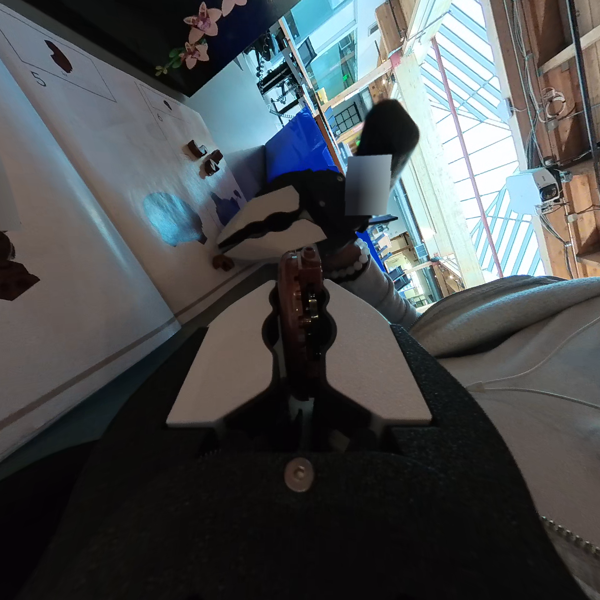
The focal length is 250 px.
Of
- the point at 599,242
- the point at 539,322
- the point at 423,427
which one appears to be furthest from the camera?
the point at 599,242

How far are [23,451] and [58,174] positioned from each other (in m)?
0.113

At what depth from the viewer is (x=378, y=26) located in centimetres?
490.2

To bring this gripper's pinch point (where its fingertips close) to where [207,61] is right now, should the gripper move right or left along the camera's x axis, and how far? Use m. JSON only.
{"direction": "left", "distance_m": 0.086}

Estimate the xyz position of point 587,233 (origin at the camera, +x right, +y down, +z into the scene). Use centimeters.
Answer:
(364.5, -84.7, 319.6)

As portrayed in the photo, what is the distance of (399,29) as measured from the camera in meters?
4.796

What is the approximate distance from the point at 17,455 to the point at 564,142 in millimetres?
4732

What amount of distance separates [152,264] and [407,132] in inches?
7.66

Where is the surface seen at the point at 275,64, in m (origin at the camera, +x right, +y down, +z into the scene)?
(-0.323, -3.069, 3.276)

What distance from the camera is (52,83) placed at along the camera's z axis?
133mm

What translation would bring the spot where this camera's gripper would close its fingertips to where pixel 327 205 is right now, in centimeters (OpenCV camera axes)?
(2.6, -8.1, 9.7)

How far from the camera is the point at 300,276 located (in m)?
0.109

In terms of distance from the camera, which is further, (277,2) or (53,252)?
(277,2)

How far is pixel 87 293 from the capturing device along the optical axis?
10.7 centimetres

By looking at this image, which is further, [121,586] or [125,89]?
[125,89]

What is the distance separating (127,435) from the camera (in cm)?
6.1

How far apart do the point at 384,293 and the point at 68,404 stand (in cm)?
32.6

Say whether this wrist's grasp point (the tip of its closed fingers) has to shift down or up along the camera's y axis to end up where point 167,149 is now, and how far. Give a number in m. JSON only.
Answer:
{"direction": "up", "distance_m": 0.112}

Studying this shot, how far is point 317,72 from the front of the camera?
4.980 m

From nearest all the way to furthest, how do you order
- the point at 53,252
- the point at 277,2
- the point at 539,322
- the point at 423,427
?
1. the point at 423,427
2. the point at 53,252
3. the point at 277,2
4. the point at 539,322

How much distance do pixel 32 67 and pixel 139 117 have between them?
0.064 m

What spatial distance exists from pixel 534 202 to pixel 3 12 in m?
4.227

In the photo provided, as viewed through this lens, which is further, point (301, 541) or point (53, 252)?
point (53, 252)

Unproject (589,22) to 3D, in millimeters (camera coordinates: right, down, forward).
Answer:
(2833, -2720, 2463)

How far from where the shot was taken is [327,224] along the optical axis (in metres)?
0.240

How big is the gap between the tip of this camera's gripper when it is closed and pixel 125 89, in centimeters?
19.7

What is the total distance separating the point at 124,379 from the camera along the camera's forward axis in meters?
0.111
